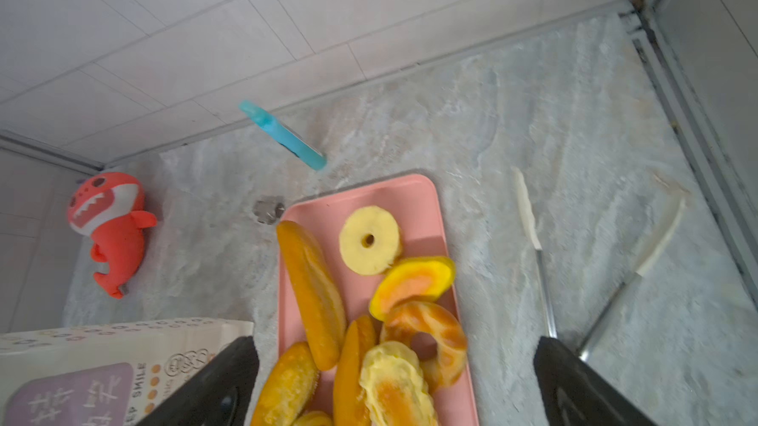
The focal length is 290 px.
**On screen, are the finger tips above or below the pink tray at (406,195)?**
Below.

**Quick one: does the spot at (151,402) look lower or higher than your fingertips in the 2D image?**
Lower.

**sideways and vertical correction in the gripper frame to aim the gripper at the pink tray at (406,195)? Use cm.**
2.5 centimeters right; 11.5 centimeters down.

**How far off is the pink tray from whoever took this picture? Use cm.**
43.9 centimeters.

